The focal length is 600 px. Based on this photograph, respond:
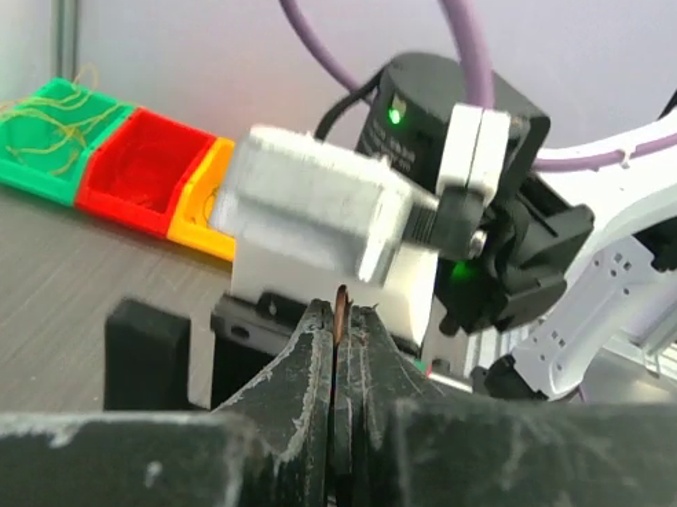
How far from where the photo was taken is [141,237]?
781 mm

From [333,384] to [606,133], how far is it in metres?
0.79

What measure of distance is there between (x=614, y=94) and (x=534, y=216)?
0.55 metres

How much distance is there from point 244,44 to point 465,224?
713mm

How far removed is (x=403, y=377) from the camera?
94 mm

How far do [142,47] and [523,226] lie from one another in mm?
775

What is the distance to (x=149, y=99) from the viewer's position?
939 millimetres

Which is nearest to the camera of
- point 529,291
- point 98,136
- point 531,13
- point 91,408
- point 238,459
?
point 238,459

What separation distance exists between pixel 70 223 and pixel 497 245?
639 millimetres

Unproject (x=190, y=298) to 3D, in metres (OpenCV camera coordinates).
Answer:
(-0.180, 0.055, 0.734)

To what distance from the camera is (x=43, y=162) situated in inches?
30.29

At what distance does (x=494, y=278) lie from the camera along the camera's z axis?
0.28m

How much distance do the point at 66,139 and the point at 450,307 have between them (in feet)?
2.19

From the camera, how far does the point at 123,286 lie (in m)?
0.72

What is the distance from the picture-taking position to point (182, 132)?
2.781ft

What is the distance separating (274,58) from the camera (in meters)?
0.84

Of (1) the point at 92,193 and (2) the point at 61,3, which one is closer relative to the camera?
(1) the point at 92,193

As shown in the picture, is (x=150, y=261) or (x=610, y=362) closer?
(x=150, y=261)

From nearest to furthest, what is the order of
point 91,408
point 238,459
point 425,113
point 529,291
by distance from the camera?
1. point 238,459
2. point 425,113
3. point 529,291
4. point 91,408

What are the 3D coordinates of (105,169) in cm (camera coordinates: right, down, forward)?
(-30.4, -11.0, 78.0)

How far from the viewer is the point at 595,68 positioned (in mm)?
734

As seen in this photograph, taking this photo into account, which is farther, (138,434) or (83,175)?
(83,175)

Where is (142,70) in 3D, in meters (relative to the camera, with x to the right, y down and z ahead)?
(-0.300, -0.281, 0.912)
